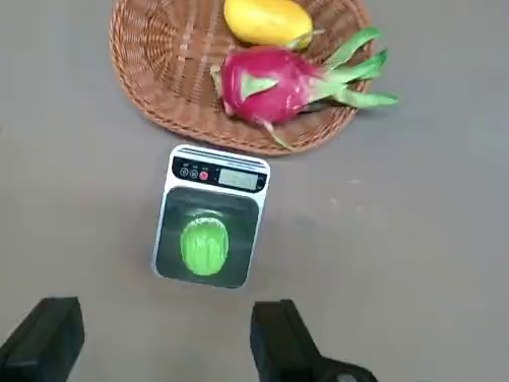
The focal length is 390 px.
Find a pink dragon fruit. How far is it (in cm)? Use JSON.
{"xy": [266, 83], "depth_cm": 44.6}
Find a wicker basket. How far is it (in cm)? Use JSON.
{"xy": [169, 33], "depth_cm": 56.1}
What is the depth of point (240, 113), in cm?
49.7
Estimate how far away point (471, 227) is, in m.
0.596
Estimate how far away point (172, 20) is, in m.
0.558
